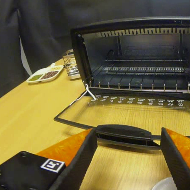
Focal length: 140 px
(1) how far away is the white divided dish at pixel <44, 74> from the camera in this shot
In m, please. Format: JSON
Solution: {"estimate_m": 0.525}
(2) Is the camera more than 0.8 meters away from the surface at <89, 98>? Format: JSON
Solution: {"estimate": false}
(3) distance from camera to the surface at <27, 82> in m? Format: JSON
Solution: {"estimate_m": 0.532}
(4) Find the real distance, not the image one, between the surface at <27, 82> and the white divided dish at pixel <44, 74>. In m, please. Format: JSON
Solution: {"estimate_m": 0.096}
